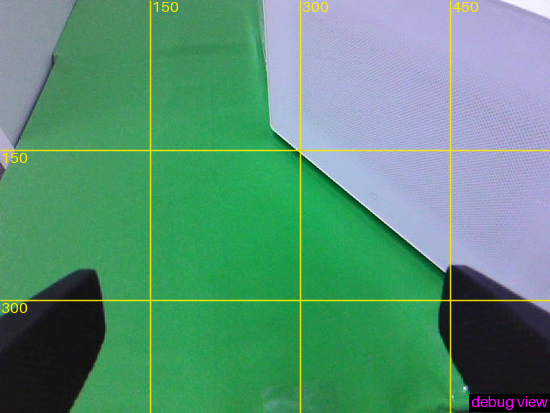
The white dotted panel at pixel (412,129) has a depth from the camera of 34.2 centimeters.
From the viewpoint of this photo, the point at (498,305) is 9.6 centimeters away.
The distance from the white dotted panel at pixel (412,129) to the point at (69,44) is 62.2 centimeters.
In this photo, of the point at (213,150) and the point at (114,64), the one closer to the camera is the point at (213,150).
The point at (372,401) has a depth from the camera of 33.5 centimeters.
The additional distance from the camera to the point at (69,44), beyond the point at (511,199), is 42.2 centimeters.
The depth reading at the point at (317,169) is 50.1 centimeters.
